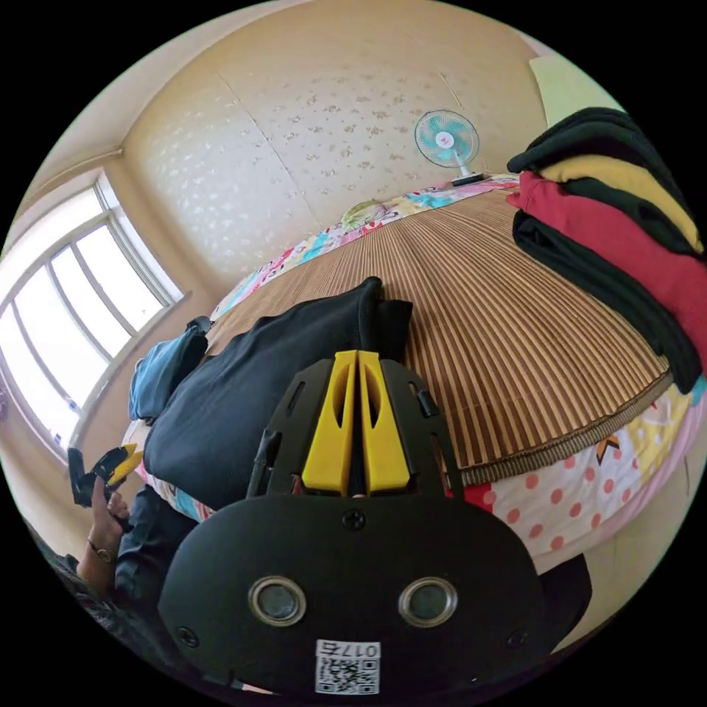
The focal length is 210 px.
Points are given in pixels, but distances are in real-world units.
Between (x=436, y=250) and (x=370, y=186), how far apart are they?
4.013ft

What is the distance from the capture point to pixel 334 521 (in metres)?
0.043

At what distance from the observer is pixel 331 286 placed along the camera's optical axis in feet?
1.487

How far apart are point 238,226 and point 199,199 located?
45.6 centimetres

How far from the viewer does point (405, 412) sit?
0.263ft

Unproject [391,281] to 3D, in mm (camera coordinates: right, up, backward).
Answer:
(68, 127, -330)

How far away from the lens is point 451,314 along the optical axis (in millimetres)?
210

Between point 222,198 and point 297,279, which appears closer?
point 297,279

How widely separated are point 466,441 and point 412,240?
46.5 cm

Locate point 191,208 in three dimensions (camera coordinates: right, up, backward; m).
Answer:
(-1.343, 1.250, -1.143)

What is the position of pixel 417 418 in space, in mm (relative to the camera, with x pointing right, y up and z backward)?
(26, -24, -77)

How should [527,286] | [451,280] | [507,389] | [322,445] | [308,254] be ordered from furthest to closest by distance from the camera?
[308,254] → [451,280] → [527,286] → [507,389] → [322,445]

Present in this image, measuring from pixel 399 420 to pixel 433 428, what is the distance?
1.4 cm

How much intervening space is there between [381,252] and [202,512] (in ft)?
1.964

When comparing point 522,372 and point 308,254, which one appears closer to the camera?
point 522,372

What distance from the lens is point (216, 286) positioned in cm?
168.1

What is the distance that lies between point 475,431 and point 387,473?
93mm

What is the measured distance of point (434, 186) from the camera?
102.1 cm

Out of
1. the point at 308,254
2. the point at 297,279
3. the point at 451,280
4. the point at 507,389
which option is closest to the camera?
the point at 507,389

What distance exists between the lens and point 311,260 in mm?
791

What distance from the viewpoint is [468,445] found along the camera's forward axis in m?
0.116

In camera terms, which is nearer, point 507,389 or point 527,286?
point 507,389

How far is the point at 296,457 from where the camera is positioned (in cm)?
6.4
